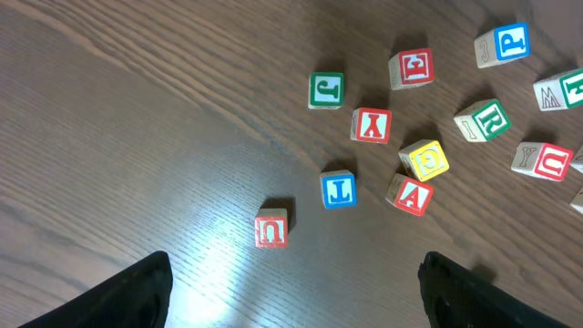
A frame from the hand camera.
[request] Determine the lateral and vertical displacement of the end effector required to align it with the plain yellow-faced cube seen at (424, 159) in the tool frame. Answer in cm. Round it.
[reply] It's 12 centimeters right and 4 centimeters down.
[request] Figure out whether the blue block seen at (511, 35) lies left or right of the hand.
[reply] Right, I think.
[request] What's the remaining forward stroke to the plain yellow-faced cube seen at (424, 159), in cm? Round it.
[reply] About 18 centimeters, forward only.
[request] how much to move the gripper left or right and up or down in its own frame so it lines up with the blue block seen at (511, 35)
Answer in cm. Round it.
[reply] It's 19 centimeters right and 6 centimeters up in the gripper's frame.
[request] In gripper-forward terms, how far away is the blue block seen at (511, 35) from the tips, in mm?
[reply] 215 millimeters from the fingertips.
